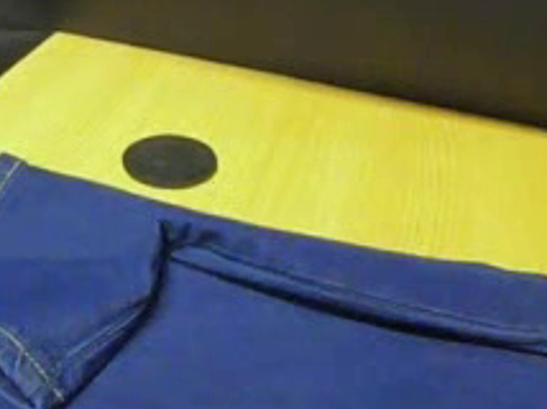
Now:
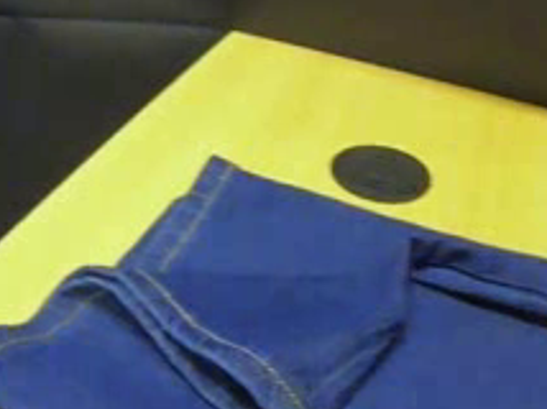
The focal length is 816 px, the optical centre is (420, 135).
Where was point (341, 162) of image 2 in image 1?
[133, 152]
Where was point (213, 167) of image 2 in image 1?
[1, 163]
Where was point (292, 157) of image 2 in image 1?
[87, 150]
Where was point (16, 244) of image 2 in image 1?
out of view
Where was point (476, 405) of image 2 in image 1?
[221, 377]
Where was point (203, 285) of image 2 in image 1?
out of view
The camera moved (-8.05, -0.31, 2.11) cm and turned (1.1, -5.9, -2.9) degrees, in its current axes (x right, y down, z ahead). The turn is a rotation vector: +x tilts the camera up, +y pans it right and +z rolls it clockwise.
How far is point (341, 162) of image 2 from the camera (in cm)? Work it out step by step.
Same point in image 1: (133, 152)
Lens distortion: too large to triangulate
Depth by eye ≈ 46.7 cm
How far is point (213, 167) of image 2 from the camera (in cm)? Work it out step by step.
Same point in image 1: (1, 163)
Lens distortion: too large to triangulate
Depth by eye ≈ 40.8 cm
